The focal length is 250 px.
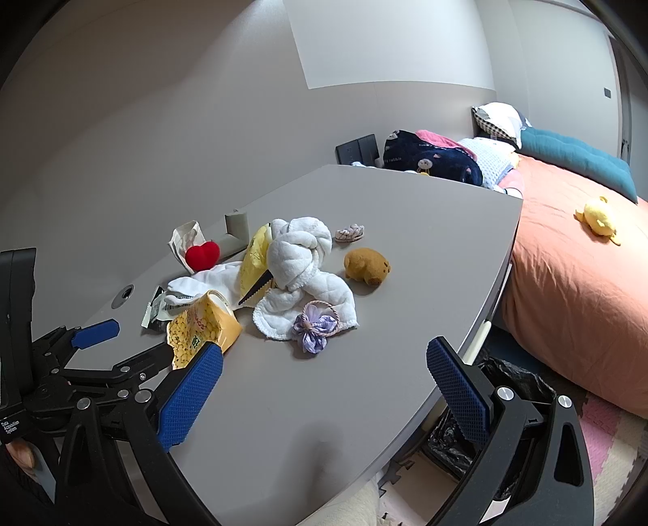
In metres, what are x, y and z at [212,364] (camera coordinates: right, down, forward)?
(-0.049, 0.041, 0.097)

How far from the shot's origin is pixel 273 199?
521mm

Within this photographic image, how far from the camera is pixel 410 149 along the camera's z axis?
0.636 m

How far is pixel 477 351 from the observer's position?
469 millimetres

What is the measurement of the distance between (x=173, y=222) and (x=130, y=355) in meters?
0.292

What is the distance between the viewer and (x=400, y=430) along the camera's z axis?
0.459ft

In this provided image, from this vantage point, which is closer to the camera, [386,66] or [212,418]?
[212,418]

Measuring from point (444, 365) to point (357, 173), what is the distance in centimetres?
51.1

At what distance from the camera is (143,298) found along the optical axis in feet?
1.113

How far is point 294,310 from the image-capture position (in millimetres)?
242

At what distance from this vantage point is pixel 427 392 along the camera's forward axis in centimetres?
15.6

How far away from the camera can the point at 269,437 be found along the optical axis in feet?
0.503

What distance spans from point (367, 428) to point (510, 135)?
1.928 m

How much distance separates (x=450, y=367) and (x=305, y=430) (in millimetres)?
121

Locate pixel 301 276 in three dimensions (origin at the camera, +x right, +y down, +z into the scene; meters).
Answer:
(-0.020, 0.004, 0.227)

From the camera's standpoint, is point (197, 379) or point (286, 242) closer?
point (197, 379)

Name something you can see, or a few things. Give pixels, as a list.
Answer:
- black bin bag [526,379]

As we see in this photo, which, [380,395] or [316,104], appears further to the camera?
[316,104]
